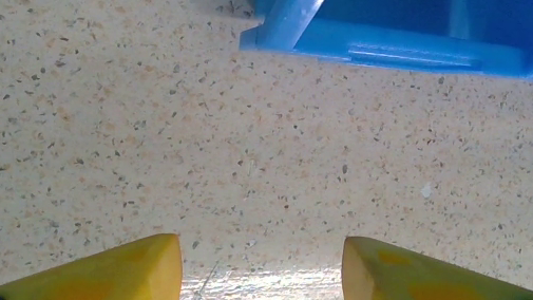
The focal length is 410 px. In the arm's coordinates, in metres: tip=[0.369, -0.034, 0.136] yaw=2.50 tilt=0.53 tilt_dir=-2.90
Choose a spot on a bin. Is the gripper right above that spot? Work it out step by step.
Bin: at (512, 13)
Where the gripper would land: (177, 159)
Gap right in the image ≈ 0.162 m
Gap up in the image ≈ 0.074 m
Image right, in the arm's axes = (cos(yaw), sin(yaw)) = (cos(2.50), sin(2.50)) = (-0.801, 0.598)
Image up, in the arm's axes = (-sin(yaw), cos(yaw)) = (-0.598, -0.801)
Move = gap right × image right + gap up × image up = 0.162 × (-0.801, 0.598) + 0.074 × (-0.598, -0.801) = (-0.174, 0.038) m
Goal = tip + move = (0.369, -0.034) + (-0.174, 0.038) = (0.195, 0.004) m
Length of the move = √((-0.174)² + 0.038²) = 0.178 m
Lined up (within 0.02 m)? 0.178 ≥ 0.02, so no
